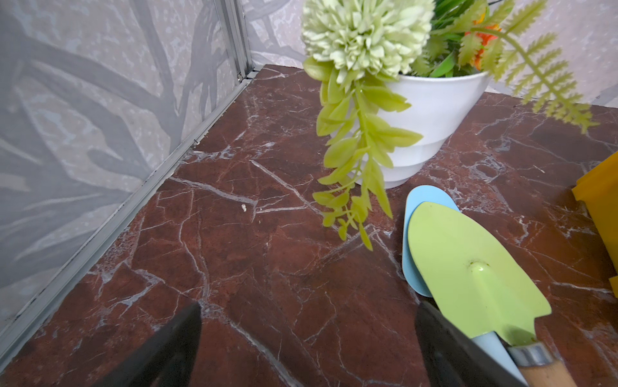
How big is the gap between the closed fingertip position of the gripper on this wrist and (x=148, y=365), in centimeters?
5.5

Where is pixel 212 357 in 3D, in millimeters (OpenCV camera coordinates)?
(-64, 103, 144)

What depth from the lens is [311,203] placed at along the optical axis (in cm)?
21.7

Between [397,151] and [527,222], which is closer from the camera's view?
[397,151]

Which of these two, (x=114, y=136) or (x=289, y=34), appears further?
(x=289, y=34)

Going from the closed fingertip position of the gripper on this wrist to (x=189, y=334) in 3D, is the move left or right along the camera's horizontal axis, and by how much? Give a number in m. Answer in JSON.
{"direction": "left", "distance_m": 0.046}

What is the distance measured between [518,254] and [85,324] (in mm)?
343

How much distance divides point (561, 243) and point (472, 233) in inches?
3.67

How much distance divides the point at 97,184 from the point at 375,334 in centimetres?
32.0

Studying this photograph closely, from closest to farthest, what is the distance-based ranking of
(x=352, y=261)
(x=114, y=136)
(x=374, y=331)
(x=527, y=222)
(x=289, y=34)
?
(x=374, y=331), (x=352, y=261), (x=527, y=222), (x=114, y=136), (x=289, y=34)

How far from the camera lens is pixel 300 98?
335mm

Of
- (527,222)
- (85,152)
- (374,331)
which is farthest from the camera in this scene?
(85,152)

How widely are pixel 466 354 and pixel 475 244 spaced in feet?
0.419

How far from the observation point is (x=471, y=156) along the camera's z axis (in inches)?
10.04

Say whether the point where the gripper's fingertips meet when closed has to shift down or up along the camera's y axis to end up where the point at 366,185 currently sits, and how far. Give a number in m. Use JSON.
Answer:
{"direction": "up", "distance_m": 0.054}

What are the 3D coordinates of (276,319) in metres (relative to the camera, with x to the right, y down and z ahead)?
(-0.023, 0.086, 0.157)

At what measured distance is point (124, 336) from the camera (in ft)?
0.499

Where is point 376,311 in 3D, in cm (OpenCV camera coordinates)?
(5.0, 8.1, 15.9)

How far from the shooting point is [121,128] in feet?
0.861

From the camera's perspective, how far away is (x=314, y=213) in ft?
0.691

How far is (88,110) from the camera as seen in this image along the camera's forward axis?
9.02 inches

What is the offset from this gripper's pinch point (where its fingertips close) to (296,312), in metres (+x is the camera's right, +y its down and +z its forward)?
(-0.008, 0.031, 0.066)

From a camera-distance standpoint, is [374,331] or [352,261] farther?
[352,261]

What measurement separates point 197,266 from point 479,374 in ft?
0.607

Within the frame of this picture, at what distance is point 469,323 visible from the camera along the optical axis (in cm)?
13.6

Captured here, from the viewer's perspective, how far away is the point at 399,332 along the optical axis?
152 millimetres

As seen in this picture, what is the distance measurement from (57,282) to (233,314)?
20.5 cm
